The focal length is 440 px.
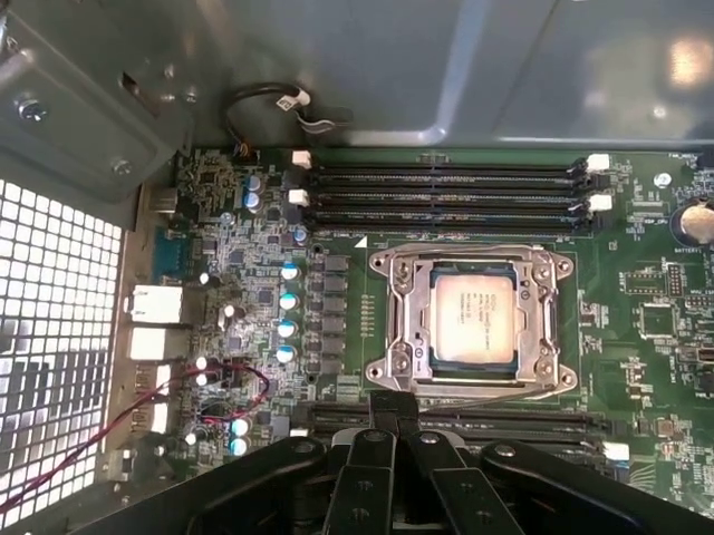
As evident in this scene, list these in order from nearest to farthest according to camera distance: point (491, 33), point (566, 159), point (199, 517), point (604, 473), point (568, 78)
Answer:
point (199, 517) → point (491, 33) → point (568, 78) → point (604, 473) → point (566, 159)

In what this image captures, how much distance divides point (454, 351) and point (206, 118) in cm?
16.4

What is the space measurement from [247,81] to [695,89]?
18.5 centimetres

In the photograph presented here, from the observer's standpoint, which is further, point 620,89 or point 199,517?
point 620,89

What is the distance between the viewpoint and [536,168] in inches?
8.93

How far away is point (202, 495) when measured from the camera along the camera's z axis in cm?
8.8

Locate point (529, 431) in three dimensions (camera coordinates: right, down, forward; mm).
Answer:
(81, 76, 208)

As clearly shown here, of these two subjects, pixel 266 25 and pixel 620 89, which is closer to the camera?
pixel 266 25

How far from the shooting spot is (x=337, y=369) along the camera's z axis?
21.6cm

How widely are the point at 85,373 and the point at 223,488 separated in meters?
0.121

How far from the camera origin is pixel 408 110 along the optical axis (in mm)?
209

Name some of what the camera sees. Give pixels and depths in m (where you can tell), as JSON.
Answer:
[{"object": "green motherboard", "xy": [658, 333], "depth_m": 0.216}, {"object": "cpu cover", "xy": [409, 322], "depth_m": 0.217}, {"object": "thin wire lever", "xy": [494, 398]}]

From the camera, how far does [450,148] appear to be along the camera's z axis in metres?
0.235

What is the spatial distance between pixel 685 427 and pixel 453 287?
12.9cm

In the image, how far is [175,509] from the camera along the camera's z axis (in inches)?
3.26

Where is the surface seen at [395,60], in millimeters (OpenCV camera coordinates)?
(15, -83, 172)

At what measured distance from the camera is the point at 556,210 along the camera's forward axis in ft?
0.732

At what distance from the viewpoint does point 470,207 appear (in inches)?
8.98
